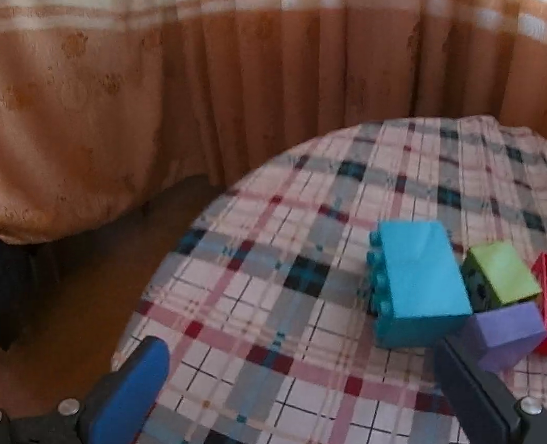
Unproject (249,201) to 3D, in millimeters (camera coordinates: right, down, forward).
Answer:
(-17, -14, 222)

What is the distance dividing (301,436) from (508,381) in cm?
10.9

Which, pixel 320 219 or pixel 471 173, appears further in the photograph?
pixel 471 173

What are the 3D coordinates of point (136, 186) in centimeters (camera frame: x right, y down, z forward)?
(-46.6, -12.6, 100.9)

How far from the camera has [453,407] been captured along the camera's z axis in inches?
3.00

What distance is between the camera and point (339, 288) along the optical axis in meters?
0.17

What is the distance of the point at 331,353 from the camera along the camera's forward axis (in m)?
0.14

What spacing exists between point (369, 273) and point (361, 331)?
0.126ft

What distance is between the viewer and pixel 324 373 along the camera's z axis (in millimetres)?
131

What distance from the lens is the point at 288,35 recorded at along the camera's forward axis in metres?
0.61

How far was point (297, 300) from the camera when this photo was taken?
162 millimetres

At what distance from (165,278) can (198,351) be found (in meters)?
0.05

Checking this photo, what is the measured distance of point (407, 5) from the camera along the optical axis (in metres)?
0.39

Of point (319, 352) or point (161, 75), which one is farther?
point (161, 75)

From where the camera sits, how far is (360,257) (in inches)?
7.18

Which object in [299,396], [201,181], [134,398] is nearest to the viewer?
[134,398]

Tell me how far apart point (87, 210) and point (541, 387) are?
3.419 feet

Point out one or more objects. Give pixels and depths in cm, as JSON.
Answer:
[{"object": "green brick", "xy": [502, 275], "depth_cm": 12.8}, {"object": "purple block", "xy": [505, 340], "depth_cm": 9.5}, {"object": "plaid-covered round table", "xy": [288, 411], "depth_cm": 11.7}, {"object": "large teal brick", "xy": [417, 285], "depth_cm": 13.1}]
